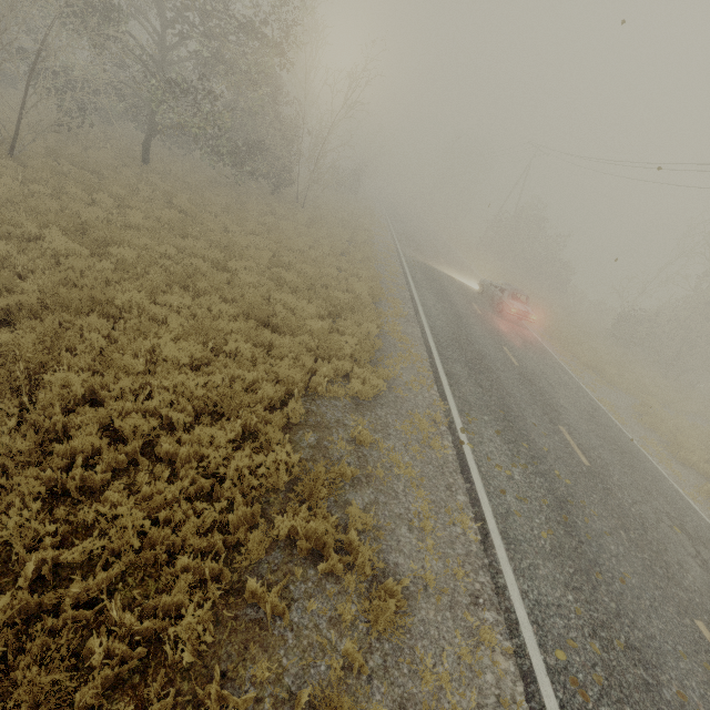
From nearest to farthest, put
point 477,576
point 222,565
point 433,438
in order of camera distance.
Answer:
point 222,565
point 477,576
point 433,438

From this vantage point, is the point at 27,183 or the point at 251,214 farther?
the point at 251,214

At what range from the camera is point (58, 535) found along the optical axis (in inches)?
161

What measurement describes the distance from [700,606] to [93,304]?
1267cm

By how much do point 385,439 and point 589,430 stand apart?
751cm

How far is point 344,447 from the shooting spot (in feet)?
22.1

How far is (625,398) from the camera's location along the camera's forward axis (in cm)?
1609

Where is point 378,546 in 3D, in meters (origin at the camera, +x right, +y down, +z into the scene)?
(0.33, 2.63, 4.87)

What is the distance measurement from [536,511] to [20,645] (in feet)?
24.8

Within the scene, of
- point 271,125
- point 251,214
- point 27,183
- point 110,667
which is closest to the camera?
point 110,667

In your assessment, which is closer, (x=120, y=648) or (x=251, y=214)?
(x=120, y=648)

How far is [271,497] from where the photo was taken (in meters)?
5.42

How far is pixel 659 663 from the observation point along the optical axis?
5.10 metres

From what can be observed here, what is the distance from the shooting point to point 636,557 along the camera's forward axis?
681 cm

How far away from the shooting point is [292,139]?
21703mm

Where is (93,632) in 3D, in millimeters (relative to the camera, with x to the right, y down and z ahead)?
(-2419, 2573, 3287)

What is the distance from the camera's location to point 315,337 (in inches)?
369

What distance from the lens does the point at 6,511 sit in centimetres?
390

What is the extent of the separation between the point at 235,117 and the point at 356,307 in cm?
1575

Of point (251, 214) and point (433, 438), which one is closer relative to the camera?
point (433, 438)

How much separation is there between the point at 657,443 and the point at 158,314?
16.7 m

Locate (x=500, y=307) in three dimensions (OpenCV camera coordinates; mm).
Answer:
(7898, -2552, 19219)

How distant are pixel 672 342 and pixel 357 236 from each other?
69.3 feet
